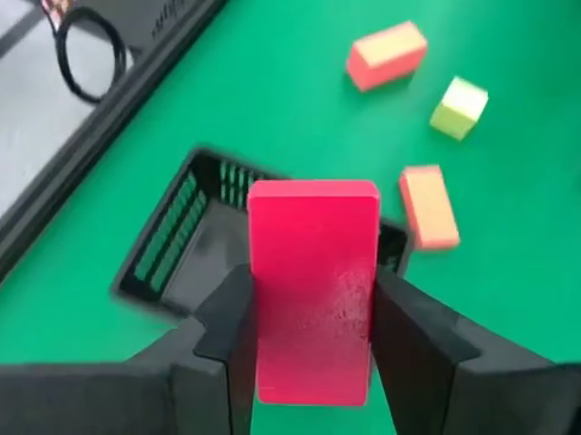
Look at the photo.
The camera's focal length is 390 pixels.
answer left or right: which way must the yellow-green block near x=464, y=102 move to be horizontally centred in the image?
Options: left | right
left

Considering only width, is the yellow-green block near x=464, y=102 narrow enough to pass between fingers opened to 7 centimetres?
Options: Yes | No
Yes

